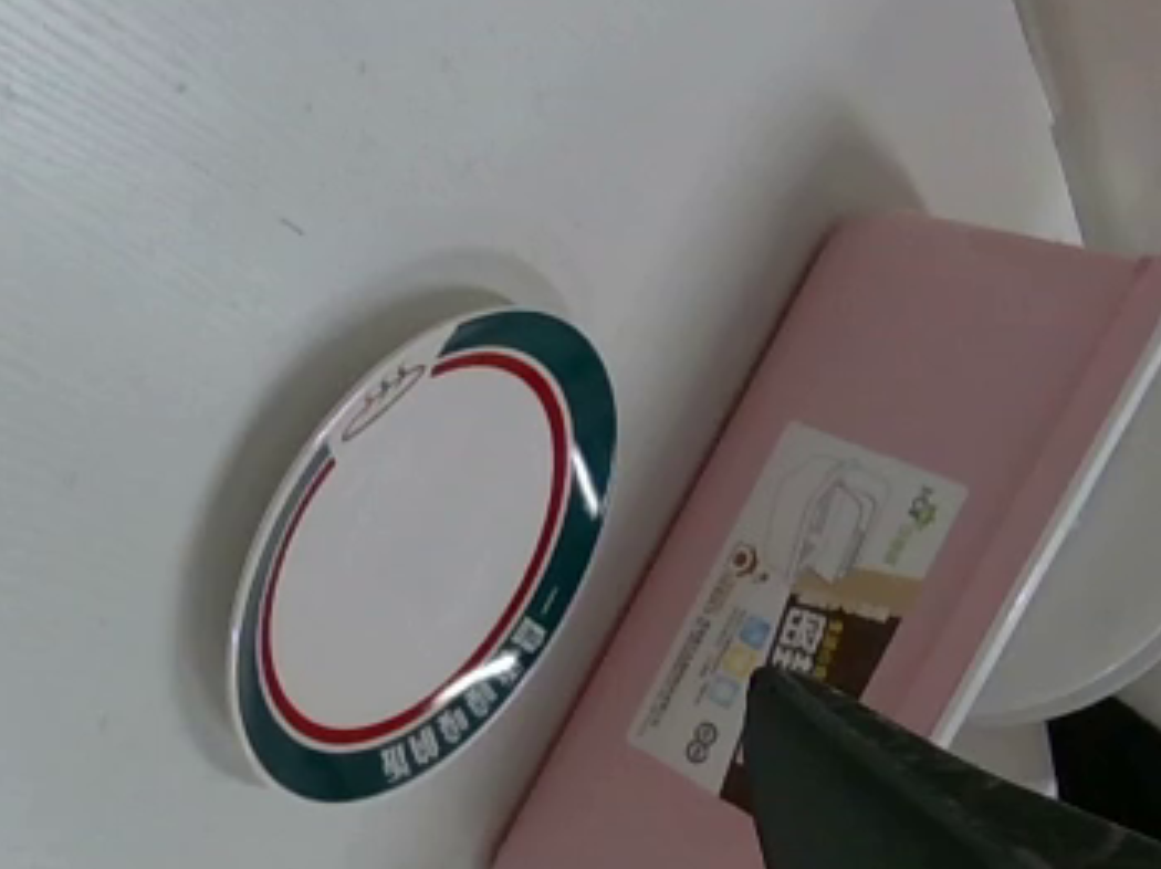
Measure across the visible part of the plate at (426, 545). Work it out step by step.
Physical size ≈ 17.3 cm
Edge pixels: (302, 793), (542, 312)
Apparent size = √((542 − 302)² + (793 − 312)²) = 538 px
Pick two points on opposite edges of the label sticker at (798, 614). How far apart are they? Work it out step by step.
Physical size ≈ 15.0 cm
Edge pixels: (708, 791), (881, 454)
Apparent size = √((881 − 708)² + (791 − 454)²) = 379 px
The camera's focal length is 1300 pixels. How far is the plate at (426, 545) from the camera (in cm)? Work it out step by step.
Distance = focal length × physical size ÷ apparent size = 1300 × 17.3 ÷ 538 = 41.8 cm
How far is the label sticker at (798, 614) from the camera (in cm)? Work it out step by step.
Distance = focal length × physical size ÷ apparent size = 1300 × 15.0 ÷ 379 = 51.5 cm
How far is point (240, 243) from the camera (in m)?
0.328
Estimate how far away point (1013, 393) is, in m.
0.483
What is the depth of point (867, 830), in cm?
11.1
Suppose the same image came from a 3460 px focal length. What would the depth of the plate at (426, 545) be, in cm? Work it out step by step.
Distance = focal length × physical size ÷ apparent size = 3460 × 17.3 ÷ 538 = 111.3 cm
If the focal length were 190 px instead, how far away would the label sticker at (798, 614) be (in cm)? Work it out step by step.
Distance = focal length × physical size ÷ apparent size = 190 × 15.0 ÷ 379 = 7.5 cm
